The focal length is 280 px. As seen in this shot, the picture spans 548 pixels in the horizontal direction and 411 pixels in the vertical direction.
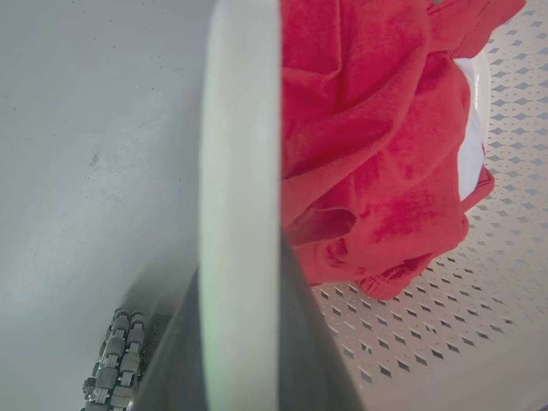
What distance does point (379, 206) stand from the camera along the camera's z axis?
6.76 inches

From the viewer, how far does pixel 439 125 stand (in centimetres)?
15.7

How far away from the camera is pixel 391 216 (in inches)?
7.01

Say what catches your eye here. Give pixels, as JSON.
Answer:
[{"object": "white handle", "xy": [240, 142]}]

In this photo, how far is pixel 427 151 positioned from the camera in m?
0.159

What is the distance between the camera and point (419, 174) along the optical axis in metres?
0.163
